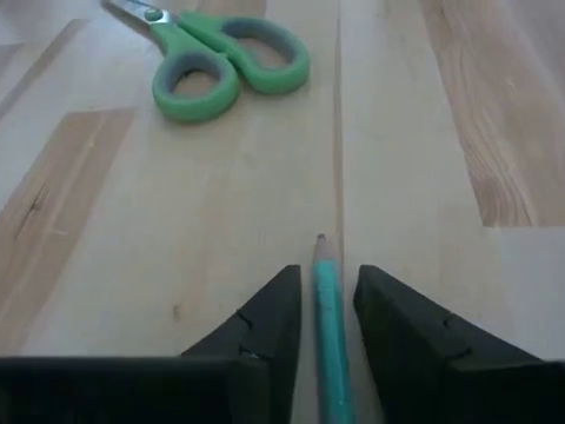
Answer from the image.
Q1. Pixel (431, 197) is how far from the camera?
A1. 12.4 cm

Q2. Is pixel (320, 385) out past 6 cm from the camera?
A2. yes

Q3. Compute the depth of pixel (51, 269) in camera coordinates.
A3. 12.7 cm

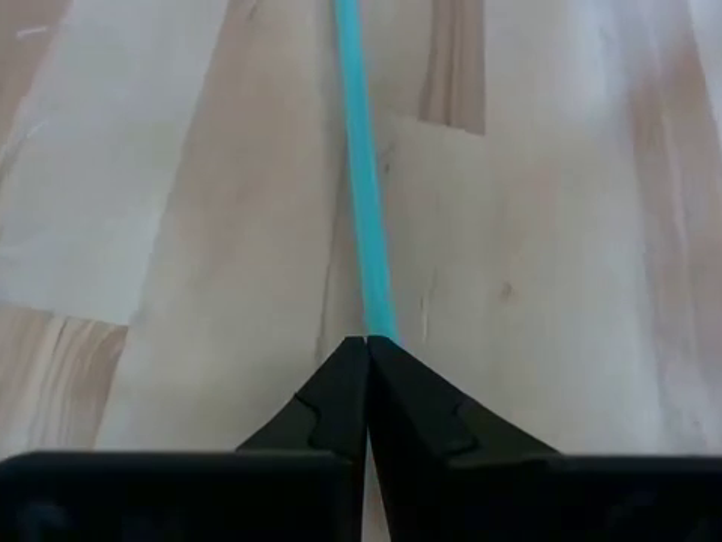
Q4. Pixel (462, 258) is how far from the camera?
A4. 13.8 cm

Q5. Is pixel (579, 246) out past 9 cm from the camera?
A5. yes

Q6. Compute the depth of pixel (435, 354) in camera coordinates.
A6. 12.5 cm

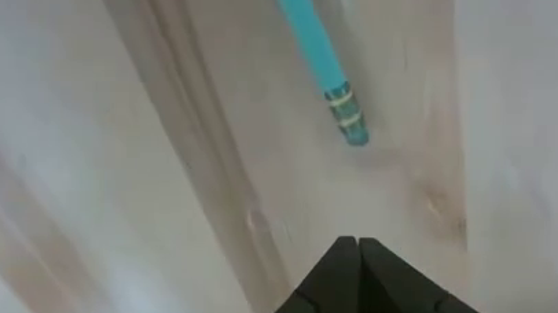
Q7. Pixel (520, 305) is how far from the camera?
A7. 17.4 cm

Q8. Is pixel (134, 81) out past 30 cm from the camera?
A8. no

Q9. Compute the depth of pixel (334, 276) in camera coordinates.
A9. 8.0 cm

